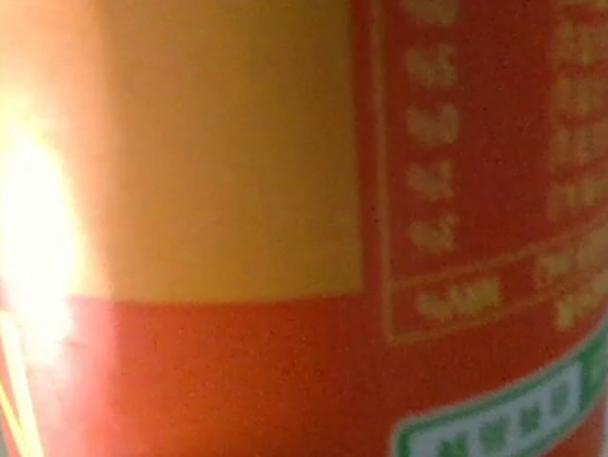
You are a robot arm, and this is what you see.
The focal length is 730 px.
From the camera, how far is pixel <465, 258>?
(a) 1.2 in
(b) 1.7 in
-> b
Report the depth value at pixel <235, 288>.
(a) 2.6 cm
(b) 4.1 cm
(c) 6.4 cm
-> b
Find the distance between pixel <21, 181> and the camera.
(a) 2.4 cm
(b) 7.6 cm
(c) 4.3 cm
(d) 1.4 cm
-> c
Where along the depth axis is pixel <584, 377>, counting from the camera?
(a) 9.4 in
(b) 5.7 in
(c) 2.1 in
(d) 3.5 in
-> c
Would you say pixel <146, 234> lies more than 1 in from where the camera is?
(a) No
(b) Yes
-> b
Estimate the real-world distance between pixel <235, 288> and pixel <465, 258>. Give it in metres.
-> 0.014 m.
